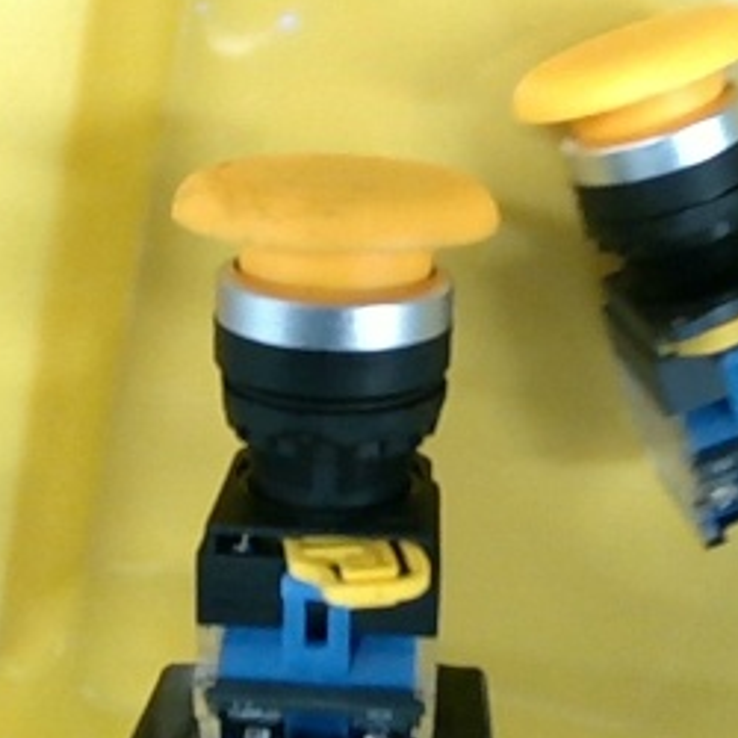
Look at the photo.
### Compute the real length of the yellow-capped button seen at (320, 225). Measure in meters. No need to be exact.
0.04 meters

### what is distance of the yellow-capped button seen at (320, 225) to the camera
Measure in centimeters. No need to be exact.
13 centimeters

